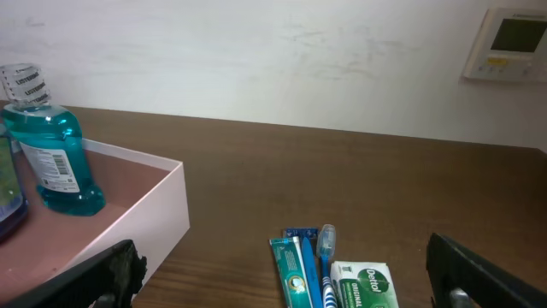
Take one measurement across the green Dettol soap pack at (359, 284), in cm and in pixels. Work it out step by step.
Real size: about 5.2 cm
Edge pixels: (333, 284), (392, 284)
Size in the image = 392 - 333 = 59 px
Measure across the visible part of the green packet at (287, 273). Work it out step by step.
Real size: about 2.4 cm
Edge pixels: (279, 275), (304, 270)
Size in the image = sqrt((304 - 279)^2 + (275 - 270)^2) = 25 px
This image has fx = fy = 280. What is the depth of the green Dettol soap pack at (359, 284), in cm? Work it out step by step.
Distance from the camera = focal length * real size / size in the image = 280 * 5.2 / 59 = 24.7 cm
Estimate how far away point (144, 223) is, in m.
0.230
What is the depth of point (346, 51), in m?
0.555
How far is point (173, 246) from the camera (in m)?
0.302
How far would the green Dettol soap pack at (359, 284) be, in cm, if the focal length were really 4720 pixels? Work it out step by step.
Distance from the camera = focal length * real size / size in the image = 4720 * 5.2 / 59 = 416.0 cm
